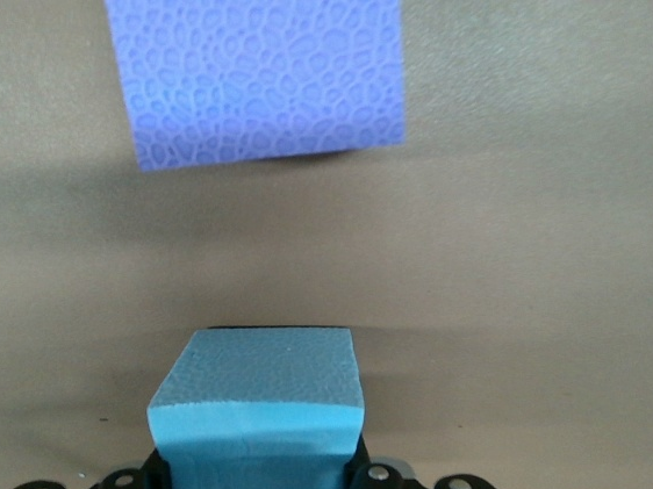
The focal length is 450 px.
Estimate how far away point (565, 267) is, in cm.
15.8
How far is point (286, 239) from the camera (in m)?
0.163
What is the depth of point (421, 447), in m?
0.187
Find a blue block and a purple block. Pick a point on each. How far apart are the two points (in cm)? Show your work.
Blue block: pixel (257, 447), depth ~ 12.1 cm
Purple block: pixel (266, 78), depth ~ 10.3 cm
Offset in the image plane ~ 9.2 cm
Depth offset = 12.1 - 10.3 = 1.8 cm
Distance = sqrt(offset in the image plane**2 + depth offset**2) = sqrt(9.2**2 + 1.8**2) = 9.4 cm
